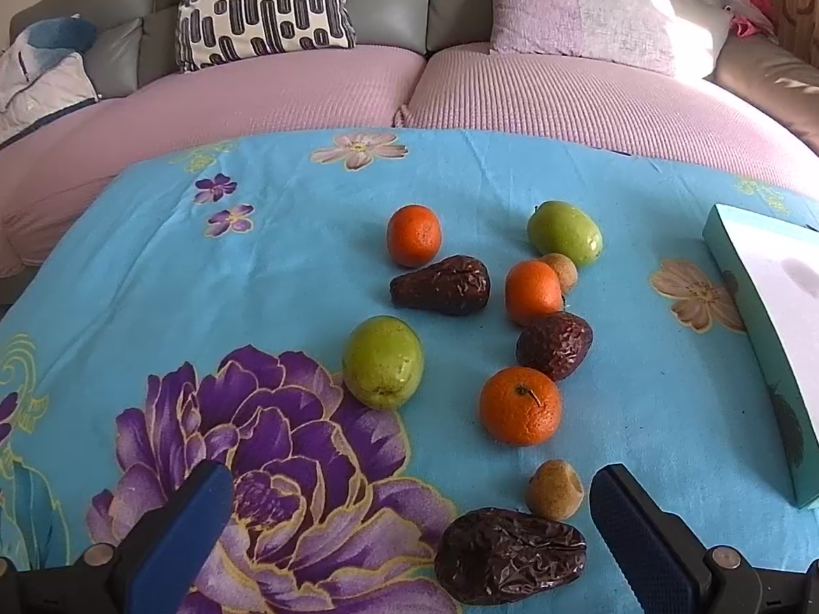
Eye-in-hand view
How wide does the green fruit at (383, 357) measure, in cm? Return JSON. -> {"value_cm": 3.6}
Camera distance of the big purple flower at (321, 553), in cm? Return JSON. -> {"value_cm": 15.5}
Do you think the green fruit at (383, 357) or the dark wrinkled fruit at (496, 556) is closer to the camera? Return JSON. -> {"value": "dark wrinkled fruit"}
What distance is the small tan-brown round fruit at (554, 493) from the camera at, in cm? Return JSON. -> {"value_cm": 15.2}
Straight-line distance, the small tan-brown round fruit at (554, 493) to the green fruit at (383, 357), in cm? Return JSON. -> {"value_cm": 9.1}
